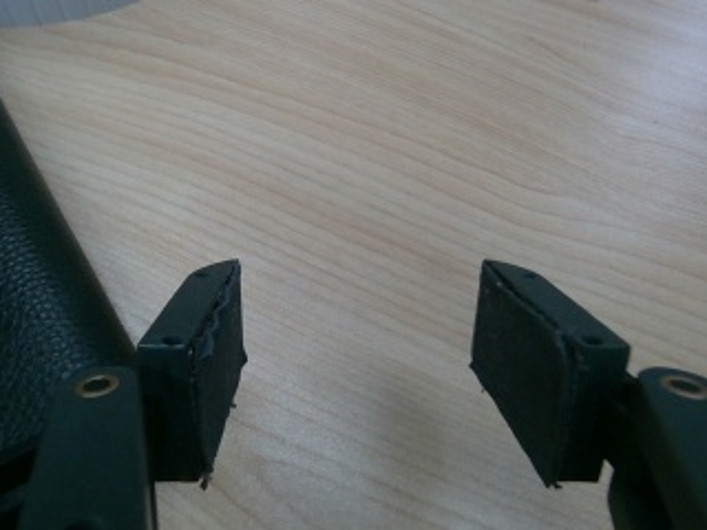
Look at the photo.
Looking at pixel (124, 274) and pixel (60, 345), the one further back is pixel (124, 274).
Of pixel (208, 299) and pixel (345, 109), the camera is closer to pixel (208, 299).
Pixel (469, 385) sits 13.4 centimetres from the camera.
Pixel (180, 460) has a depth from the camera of 7.1 centimetres.
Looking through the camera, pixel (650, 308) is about 15.6 centimetres away.
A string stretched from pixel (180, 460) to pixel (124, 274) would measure 8.2 centimetres.
